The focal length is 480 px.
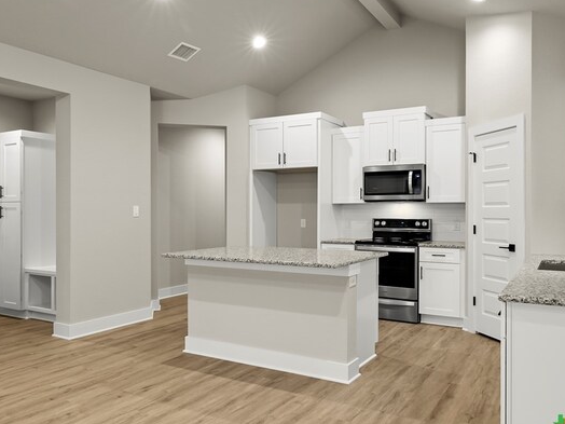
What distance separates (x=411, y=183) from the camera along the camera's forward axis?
540 centimetres

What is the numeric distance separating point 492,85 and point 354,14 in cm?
197

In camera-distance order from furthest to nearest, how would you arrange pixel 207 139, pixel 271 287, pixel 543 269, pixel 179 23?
pixel 207 139, pixel 179 23, pixel 271 287, pixel 543 269

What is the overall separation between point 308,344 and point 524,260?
2143mm

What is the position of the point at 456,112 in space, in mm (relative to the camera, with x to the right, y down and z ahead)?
(2050, -1167, 5611)

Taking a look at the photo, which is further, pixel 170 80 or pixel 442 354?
pixel 170 80

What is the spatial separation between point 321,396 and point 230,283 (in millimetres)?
1256

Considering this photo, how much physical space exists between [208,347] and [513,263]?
2838 millimetres

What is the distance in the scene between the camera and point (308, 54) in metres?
6.23

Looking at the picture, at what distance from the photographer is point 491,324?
180 inches

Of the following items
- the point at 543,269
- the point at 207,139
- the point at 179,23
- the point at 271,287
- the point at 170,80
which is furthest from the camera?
the point at 207,139

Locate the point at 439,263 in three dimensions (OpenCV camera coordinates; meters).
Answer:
(1.70, 0.56, 5.17)

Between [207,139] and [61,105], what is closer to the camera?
[61,105]

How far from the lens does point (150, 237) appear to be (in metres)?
5.65

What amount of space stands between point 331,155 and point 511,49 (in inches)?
93.2

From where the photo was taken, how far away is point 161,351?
4284mm

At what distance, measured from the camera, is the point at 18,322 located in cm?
558

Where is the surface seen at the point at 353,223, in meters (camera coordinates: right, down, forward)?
(0.93, 0.16, 6.30)

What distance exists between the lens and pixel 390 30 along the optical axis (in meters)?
6.06

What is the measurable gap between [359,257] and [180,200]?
13.9 feet

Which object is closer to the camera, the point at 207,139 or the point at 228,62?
the point at 228,62

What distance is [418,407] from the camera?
2979mm

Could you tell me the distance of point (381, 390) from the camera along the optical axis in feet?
10.7
